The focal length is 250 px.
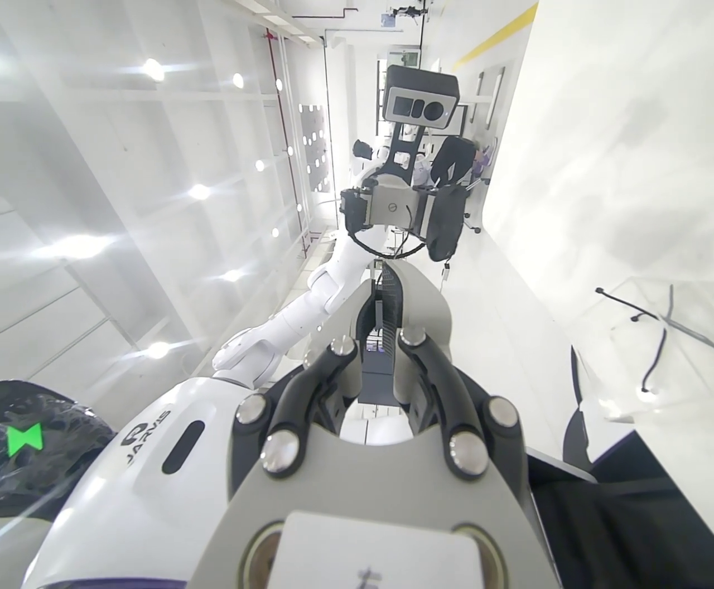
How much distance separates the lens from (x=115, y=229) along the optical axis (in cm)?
366.1

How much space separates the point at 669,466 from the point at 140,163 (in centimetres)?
557.4

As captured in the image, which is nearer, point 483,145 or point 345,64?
point 483,145

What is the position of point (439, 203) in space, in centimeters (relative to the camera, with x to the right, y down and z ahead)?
(5.5, -6.6, 22.5)

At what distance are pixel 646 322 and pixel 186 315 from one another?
224.31 inches

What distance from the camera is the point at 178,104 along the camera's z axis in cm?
413.5

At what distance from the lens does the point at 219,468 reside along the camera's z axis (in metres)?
0.36

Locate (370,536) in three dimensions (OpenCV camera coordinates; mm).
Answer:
(-2, 49, 47)

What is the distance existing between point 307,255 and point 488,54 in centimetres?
593.3

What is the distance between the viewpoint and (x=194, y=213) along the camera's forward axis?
451.8 centimetres

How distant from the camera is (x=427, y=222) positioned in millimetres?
241

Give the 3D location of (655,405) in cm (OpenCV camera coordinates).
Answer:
(23.6, 11.1, 21.1)

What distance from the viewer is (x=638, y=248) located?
9.36 inches

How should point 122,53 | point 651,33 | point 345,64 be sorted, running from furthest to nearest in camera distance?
1. point 345,64
2. point 122,53
3. point 651,33

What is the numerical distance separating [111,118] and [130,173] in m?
0.70

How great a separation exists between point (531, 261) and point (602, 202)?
0.476 ft

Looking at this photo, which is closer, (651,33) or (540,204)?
(651,33)

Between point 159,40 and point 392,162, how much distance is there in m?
5.99

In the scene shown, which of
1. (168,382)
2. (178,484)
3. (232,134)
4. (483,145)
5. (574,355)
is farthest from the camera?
(232,134)

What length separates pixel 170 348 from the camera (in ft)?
14.38

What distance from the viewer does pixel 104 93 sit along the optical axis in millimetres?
3320

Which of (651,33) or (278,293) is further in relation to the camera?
(278,293)

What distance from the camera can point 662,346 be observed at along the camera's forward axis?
20.9cm
